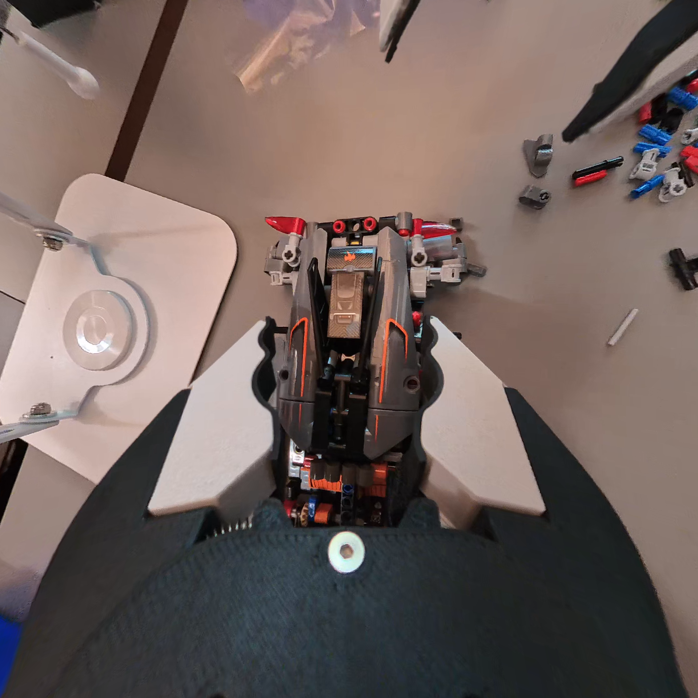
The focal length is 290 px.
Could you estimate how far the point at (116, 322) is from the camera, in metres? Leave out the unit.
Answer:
0.221
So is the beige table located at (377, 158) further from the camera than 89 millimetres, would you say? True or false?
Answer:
True
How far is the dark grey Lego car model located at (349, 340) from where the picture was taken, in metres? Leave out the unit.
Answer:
0.140
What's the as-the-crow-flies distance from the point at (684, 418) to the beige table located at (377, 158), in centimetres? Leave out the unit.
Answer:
24.0
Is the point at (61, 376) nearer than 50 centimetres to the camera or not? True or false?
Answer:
True
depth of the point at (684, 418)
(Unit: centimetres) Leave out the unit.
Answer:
16.3
